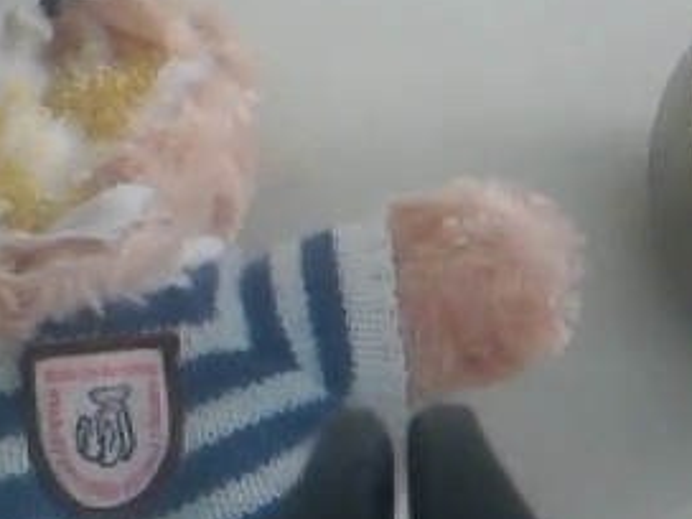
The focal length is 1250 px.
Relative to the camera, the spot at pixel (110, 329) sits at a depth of 0.27 m.
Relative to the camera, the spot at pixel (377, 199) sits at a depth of 0.40 m.
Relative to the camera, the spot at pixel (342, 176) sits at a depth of 0.40 m.
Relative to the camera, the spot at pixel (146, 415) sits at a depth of 0.27 m.
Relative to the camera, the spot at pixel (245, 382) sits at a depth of 0.28 m.
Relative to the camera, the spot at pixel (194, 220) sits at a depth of 0.29 m.
